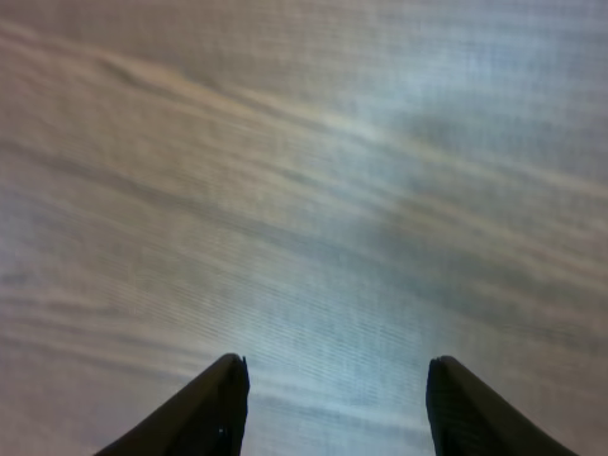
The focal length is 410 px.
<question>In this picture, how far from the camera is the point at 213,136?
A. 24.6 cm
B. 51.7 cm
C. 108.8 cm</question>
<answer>A</answer>
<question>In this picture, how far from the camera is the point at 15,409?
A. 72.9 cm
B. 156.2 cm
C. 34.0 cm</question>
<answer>C</answer>
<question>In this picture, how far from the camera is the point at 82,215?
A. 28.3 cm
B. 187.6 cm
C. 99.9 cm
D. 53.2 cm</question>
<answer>A</answer>
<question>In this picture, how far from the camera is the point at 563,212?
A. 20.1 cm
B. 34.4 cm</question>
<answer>A</answer>
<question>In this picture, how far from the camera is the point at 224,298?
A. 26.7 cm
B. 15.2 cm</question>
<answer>A</answer>
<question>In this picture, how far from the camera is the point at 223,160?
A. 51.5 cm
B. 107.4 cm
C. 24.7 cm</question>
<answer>C</answer>
